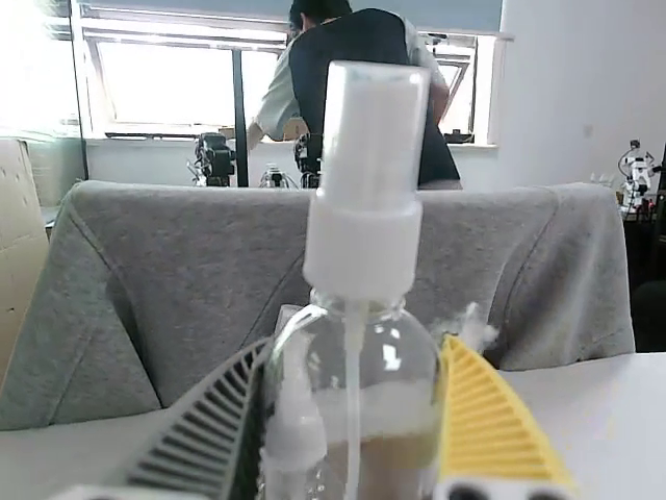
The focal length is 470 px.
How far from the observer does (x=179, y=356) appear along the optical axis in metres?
0.41

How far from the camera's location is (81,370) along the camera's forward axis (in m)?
0.38

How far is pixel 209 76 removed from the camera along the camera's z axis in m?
2.35

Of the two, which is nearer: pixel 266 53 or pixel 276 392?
pixel 276 392

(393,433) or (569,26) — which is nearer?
(393,433)

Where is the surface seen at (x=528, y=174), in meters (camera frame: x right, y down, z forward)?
(1.083, -0.374, 2.522)

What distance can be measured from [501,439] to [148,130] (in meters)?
2.56

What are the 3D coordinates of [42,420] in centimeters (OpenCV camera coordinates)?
(-22.0, 13.6, 36.9)

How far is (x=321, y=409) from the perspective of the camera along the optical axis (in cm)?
9.7

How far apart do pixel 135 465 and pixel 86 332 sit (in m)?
0.34

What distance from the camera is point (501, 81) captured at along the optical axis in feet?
7.85

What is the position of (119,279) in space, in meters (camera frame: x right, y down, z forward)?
(-0.164, 0.028, 0.380)

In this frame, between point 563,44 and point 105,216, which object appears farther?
point 563,44

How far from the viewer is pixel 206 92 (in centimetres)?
237.1

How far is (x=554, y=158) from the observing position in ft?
8.27

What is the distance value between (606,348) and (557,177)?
7.580 feet

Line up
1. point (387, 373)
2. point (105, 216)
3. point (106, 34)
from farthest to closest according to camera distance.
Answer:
point (106, 34) > point (105, 216) > point (387, 373)

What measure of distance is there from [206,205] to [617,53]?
273.8 centimetres

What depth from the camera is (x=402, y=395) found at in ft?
0.32

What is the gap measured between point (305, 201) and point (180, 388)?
196 millimetres

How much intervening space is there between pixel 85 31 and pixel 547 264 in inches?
96.49

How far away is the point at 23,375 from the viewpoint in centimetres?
37.2

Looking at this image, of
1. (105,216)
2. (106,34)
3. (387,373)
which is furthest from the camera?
(106,34)
